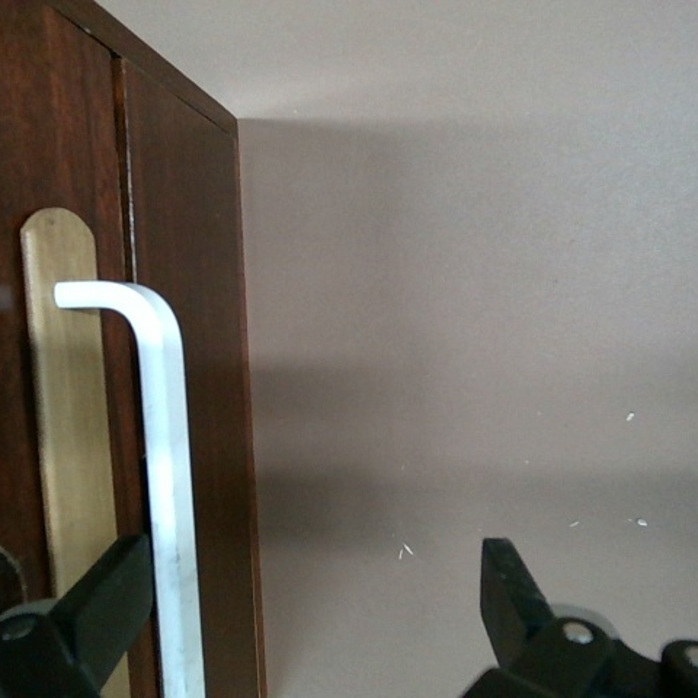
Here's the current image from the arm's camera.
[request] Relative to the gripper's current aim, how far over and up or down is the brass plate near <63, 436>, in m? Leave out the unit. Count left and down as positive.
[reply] (+0.07, -0.04)
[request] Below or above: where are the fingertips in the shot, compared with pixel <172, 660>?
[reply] above
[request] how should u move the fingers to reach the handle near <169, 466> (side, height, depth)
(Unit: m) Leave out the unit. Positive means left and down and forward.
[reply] (+0.04, -0.03, -0.01)
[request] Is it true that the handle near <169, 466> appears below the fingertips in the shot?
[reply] no
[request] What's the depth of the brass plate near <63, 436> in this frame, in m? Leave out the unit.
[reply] 0.16
